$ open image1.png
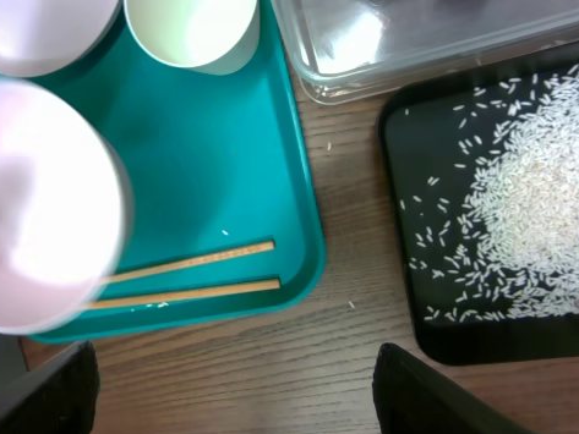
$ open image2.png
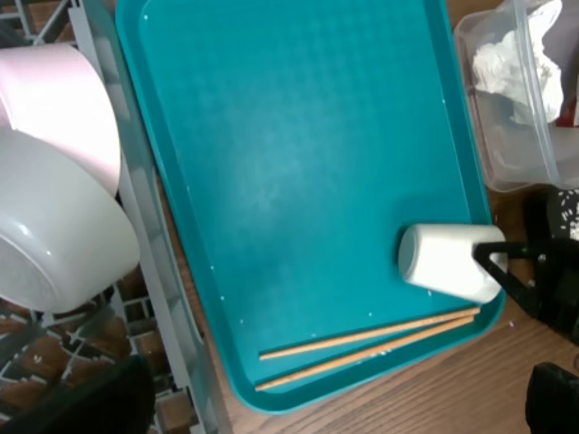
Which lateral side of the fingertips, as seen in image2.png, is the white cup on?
Right
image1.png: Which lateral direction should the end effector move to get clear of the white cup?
Right
